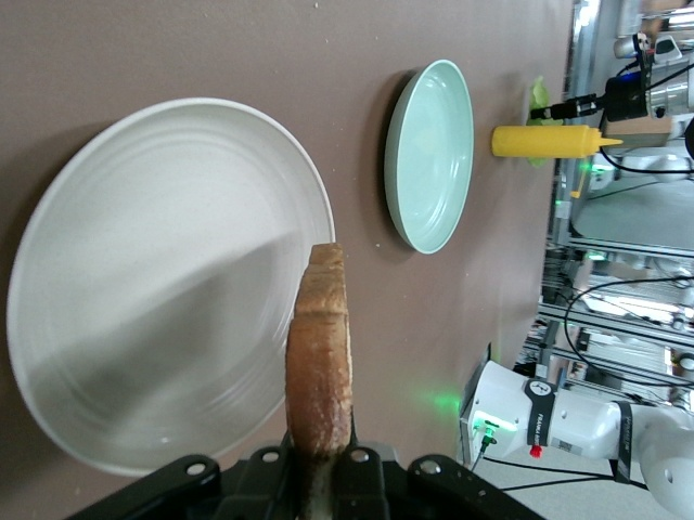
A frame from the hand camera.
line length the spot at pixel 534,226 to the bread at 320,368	118.7 cm
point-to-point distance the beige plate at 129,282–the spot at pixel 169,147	7.0 cm
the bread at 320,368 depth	11.8 cm
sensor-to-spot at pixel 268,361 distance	29.5 cm
